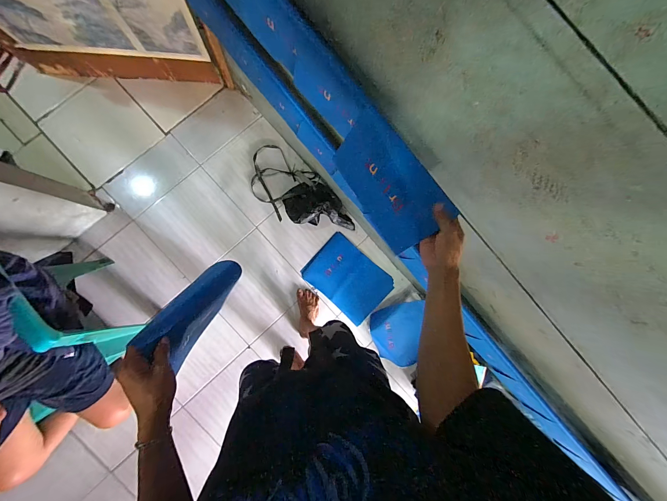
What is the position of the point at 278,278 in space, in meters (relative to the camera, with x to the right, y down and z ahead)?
(-0.268, 0.135, 1.404)

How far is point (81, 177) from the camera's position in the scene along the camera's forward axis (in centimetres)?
136.0

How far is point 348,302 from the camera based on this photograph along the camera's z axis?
144.6cm

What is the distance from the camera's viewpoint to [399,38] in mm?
451

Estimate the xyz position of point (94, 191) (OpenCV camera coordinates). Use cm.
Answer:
(-111.1, -27.5, 134.4)

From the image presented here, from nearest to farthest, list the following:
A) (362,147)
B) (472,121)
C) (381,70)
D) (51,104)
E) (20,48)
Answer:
(472,121)
(381,70)
(362,147)
(20,48)
(51,104)

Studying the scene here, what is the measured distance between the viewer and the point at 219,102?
1.387 m

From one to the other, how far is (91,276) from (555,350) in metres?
1.767

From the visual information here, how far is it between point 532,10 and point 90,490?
7.177 ft

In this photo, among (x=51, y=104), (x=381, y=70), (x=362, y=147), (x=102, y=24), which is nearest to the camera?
(x=381, y=70)

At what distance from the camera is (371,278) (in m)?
1.461

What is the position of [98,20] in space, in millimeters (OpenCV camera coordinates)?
(-843, -826, 1041)

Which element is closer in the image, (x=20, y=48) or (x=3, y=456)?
(x=3, y=456)

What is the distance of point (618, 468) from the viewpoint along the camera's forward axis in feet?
3.308

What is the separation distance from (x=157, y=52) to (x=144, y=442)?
1.436m

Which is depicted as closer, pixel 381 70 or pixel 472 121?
pixel 472 121

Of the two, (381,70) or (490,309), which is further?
(490,309)

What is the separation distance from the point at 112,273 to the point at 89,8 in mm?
996

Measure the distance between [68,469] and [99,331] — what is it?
3.420ft

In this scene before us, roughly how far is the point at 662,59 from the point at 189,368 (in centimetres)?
157.3

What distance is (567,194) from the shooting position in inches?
16.22

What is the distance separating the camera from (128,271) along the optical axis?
1.315m

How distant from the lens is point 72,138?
1.356 metres
